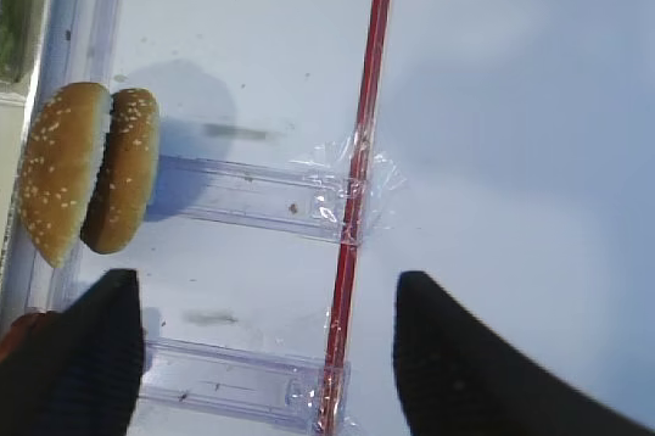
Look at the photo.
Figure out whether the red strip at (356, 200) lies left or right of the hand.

right

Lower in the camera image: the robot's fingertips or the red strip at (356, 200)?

the robot's fingertips

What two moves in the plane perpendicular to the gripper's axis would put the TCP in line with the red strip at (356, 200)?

right: 5.4 cm; down: 8.2 cm

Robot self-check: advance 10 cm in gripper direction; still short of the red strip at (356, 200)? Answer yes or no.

yes

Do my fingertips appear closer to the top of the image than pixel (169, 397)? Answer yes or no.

yes

